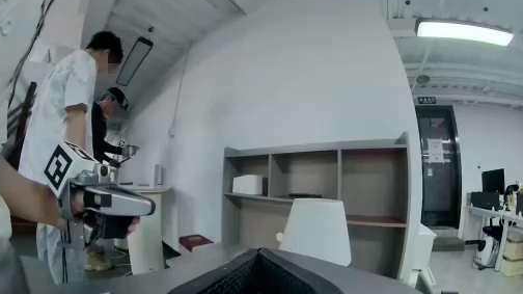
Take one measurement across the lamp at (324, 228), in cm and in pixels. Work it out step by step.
True size ≈ 17.6 cm
Edges: (287, 219), (348, 235)
Size in the image = √((348 - 287)² + (235 - 219)²) = 63 px
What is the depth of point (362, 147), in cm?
55.9
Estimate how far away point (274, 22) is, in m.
1.048
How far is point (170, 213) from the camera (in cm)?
152.1
